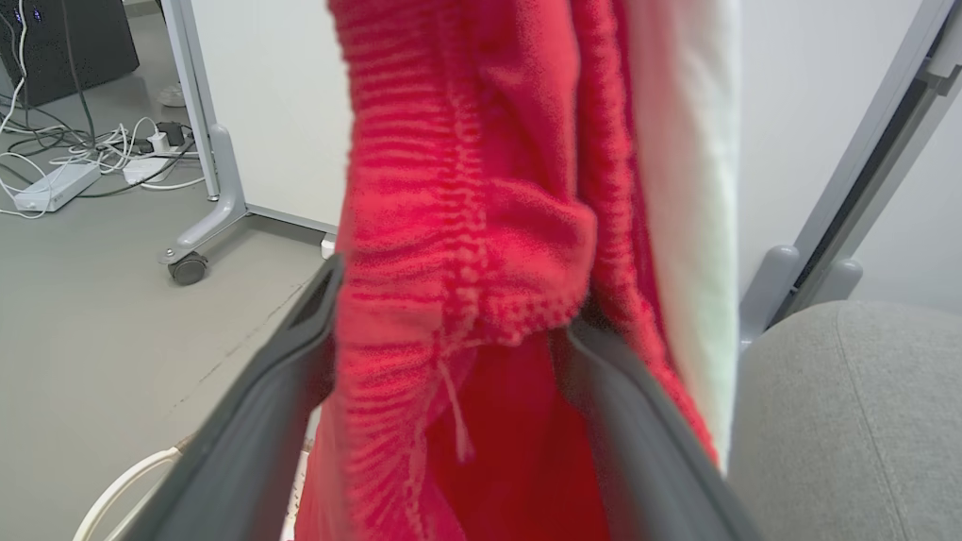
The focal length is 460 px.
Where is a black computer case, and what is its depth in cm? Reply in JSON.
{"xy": [56, 12], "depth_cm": 144.2}
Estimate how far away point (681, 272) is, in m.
0.086
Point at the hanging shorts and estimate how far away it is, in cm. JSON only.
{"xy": [456, 96], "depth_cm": 8.2}
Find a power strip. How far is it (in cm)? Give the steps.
Pixel: (56, 190)
Opposite edges: (20, 211), (97, 164)
Span in the image = √((97 − 20)² + (211 − 164)²) = 90 px
True span ≈ 20.6 cm
Depth = focal length × true span / span in the image = 460 × 20.6 / 90 = 105.3 cm
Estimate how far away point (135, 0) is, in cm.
231.5
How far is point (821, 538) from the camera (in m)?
0.259
